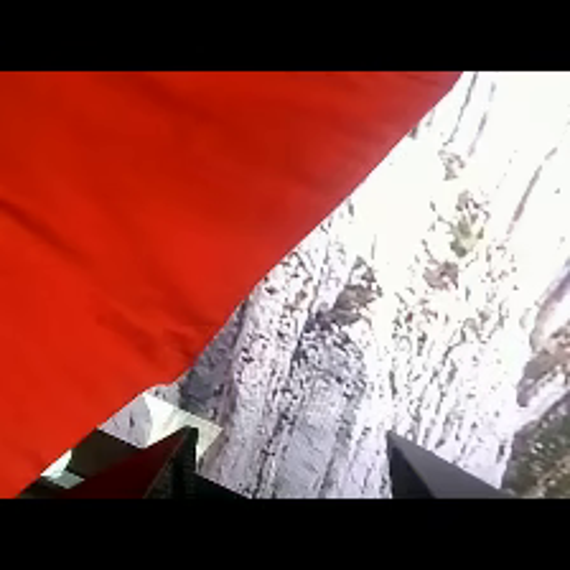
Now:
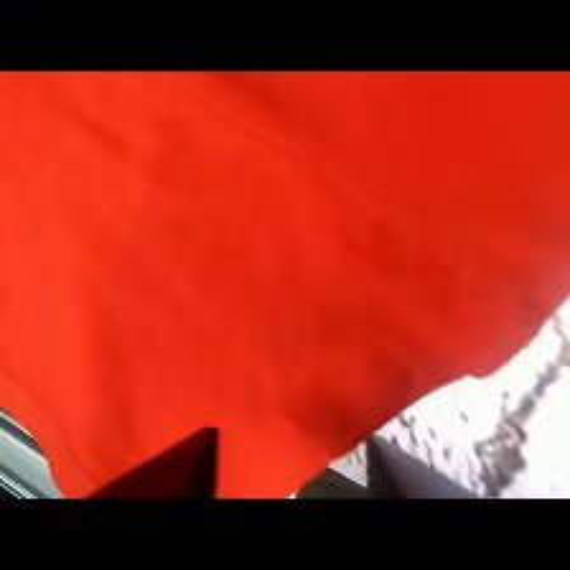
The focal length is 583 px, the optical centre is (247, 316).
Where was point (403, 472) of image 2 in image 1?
on the gripper
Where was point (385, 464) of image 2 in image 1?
on the gripper
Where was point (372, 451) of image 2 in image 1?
on the gripper
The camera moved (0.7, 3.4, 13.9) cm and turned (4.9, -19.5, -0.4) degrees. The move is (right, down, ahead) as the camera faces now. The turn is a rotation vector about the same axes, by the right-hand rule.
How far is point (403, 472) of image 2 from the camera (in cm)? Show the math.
Same point in image 1: it moves with the camera, so can't triangulate
Depth by eye ≈ 12.9 cm
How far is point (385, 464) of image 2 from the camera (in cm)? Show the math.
Same point in image 1: it moves with the camera, so can't triangulate
Depth by eye ≈ 13.8 cm
